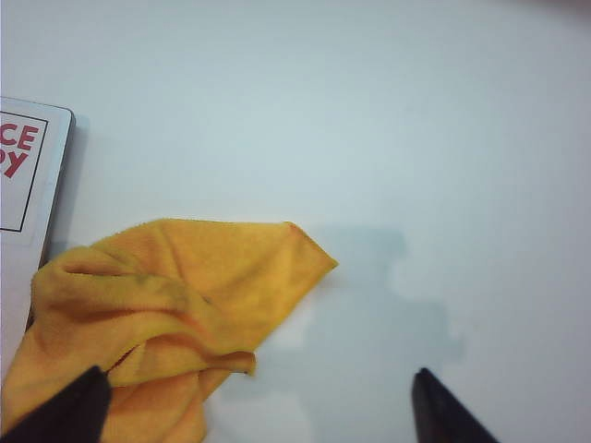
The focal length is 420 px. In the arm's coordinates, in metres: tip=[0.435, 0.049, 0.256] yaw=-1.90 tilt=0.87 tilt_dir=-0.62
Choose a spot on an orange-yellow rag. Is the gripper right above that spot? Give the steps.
Orange-yellow rag: at (169, 304)
Where the gripper would land: (192, 351)
Error right in the picture: about -0.017 m
Error up in the picture: about 0.028 m
Picture right, in the arm's axes = (cos(yaw), sin(yaw)) = (cos(-1.90), sin(-1.90)) = (-0.323, -0.946)
Picture up, in the arm's axes = (-sin(yaw), cos(yaw)) = (0.946, -0.323)
Move = error right * picture right + error up * picture up = -0.017 * (-0.323, -0.946) + 0.028 * (0.946, -0.323) = (0.032, 0.007) m
Target = tip + move = (0.435, 0.049) + (0.032, 0.007) = (0.467, 0.056) m
Distance to move = sqrt(0.032^2 + 0.007^2) = 0.033 m
Lined up (within 0.02 m)? 0.033 >= 0.02, so no
